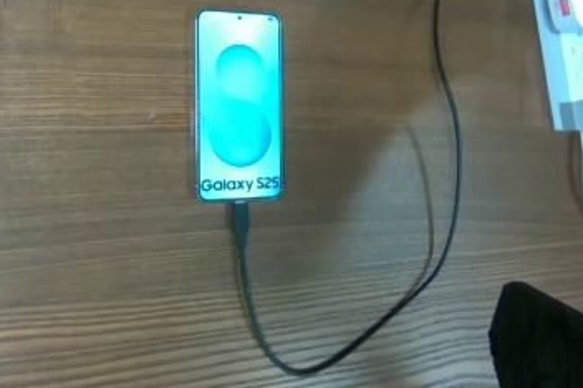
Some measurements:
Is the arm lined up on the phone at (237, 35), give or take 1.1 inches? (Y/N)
N
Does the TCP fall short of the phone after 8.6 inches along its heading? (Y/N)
Y
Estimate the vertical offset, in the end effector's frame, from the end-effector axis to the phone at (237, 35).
down 2.1 inches
